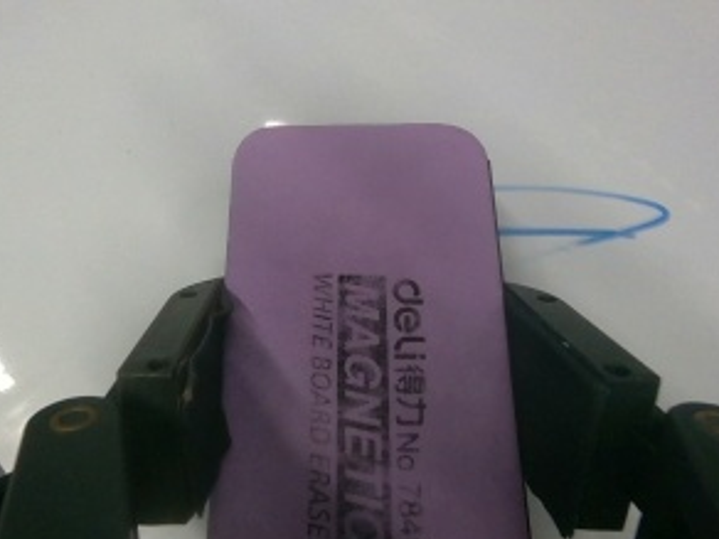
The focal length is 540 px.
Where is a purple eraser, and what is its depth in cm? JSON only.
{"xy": [368, 500], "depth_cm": 7.6}
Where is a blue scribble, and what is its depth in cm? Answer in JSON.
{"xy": [592, 235], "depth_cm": 12.9}
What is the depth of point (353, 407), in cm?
8.0
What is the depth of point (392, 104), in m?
0.144
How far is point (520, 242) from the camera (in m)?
0.129
